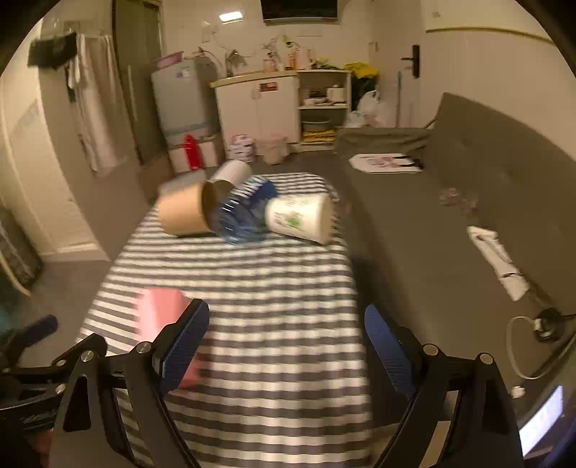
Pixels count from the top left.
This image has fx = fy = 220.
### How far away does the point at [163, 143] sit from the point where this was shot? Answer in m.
1.743 metres, roughly.

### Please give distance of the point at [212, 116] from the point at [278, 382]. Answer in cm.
Roughly 212.9 centimetres.

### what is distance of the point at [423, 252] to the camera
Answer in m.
Roughly 0.558 metres.

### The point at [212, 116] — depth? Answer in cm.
172.8 centimetres or so.

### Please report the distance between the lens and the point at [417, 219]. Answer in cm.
It's about 66.7 centimetres away.

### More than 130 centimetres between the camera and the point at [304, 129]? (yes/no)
yes

